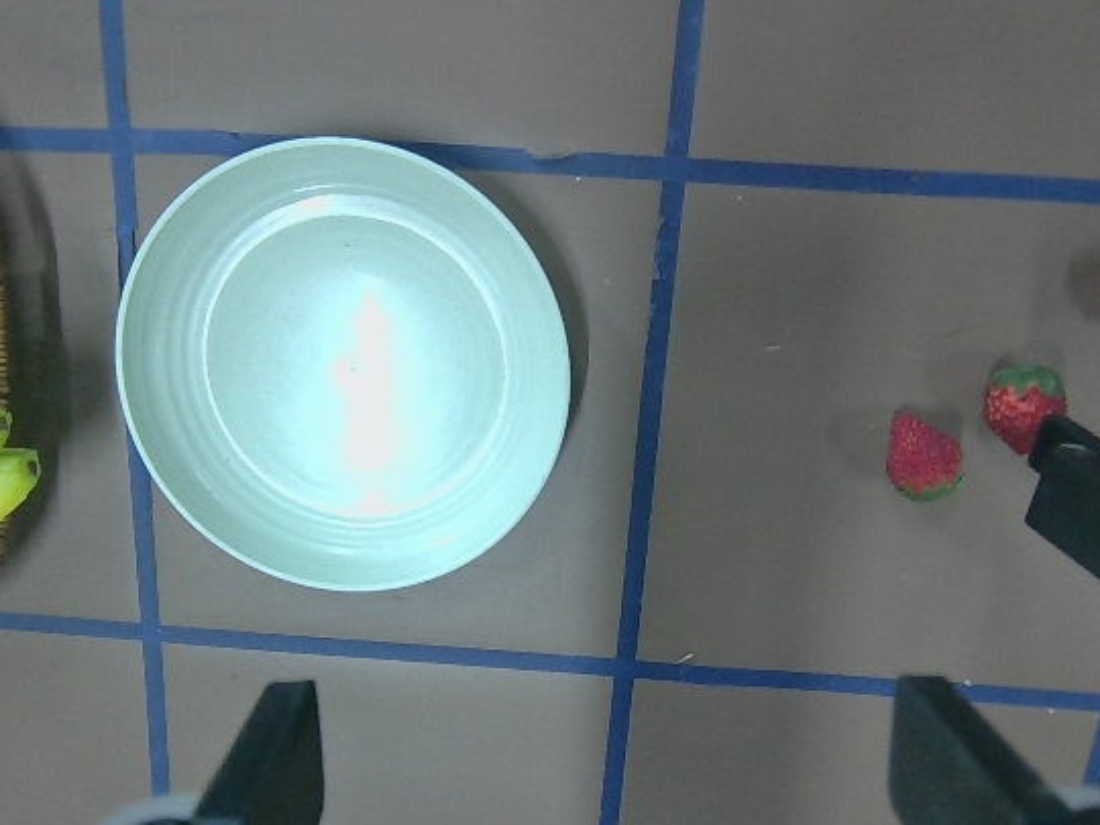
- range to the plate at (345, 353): 42.5 centimetres
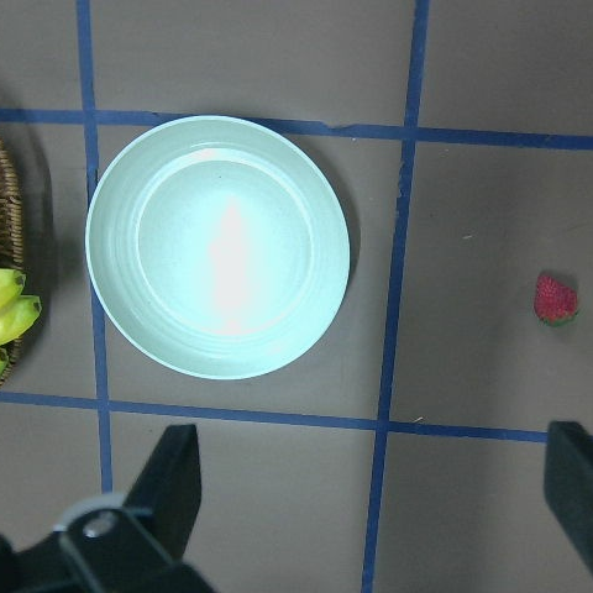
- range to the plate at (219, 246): 44.3 centimetres
